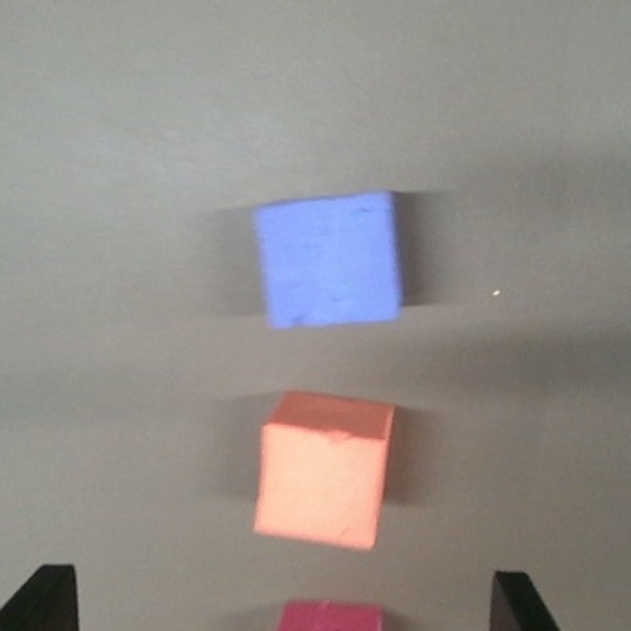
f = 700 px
Cropping slivers off the image's upper edge, which object is lost sooner, the orange block at (x=324, y=470) or the purple-blue cube at (x=328, y=259)?
The purple-blue cube.
Measuring in pixels up from the bottom edge of the photo, is the orange block at (x=324, y=470) at a greater height than the purple-blue cube at (x=328, y=259)?
No.
